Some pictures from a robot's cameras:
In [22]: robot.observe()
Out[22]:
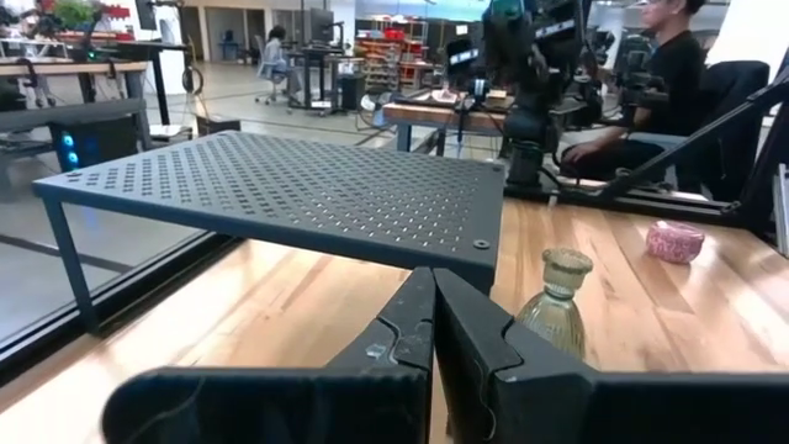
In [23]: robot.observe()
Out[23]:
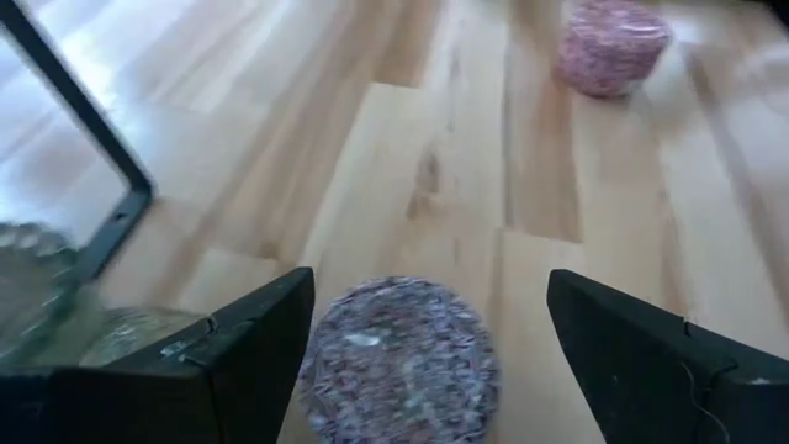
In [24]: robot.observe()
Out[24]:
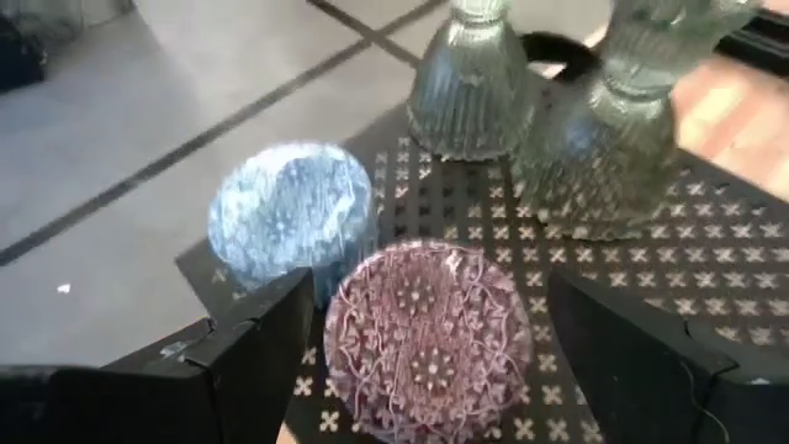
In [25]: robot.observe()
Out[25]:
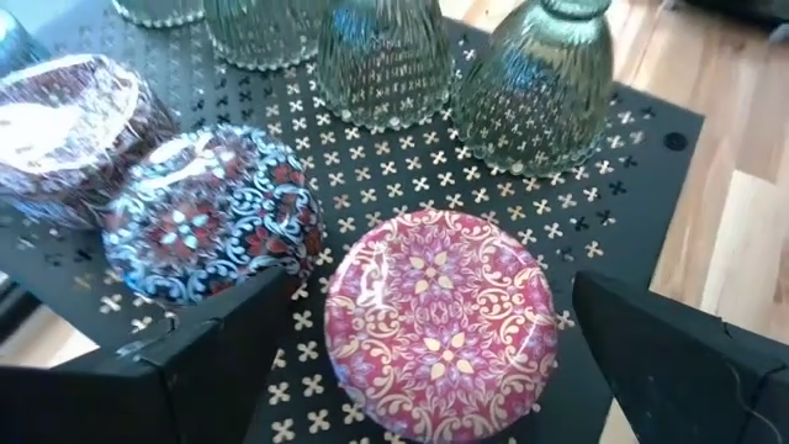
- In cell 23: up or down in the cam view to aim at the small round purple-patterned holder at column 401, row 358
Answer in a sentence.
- Shift down, then it points at the small round purple-patterned holder at column 401, row 358.
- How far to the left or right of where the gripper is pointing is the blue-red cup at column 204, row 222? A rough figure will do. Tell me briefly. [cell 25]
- Something like 6cm left.
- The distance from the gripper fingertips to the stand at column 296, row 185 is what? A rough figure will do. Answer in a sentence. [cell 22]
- I estimate 22cm.
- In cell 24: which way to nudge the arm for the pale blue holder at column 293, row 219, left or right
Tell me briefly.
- Confirmed: left.
